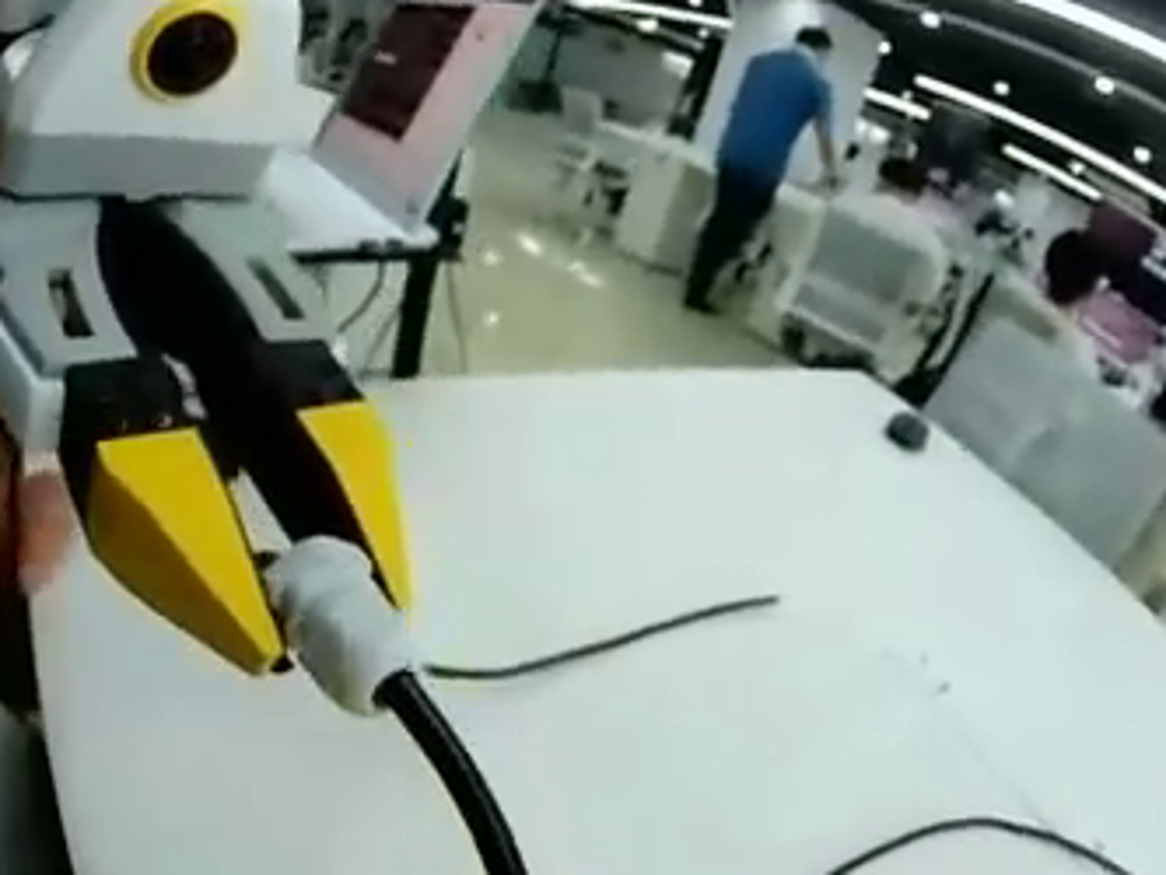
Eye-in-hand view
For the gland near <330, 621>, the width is 1.9 centimeters.
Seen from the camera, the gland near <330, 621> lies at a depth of 12.0 centimeters.
